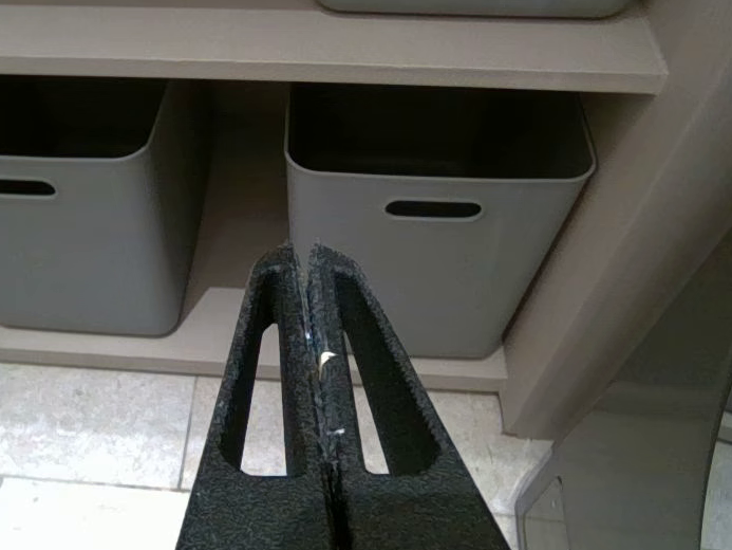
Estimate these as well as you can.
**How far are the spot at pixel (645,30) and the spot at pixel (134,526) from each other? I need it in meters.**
0.636

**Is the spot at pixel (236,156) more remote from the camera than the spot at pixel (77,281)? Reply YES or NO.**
YES

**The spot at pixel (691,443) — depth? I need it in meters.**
0.427

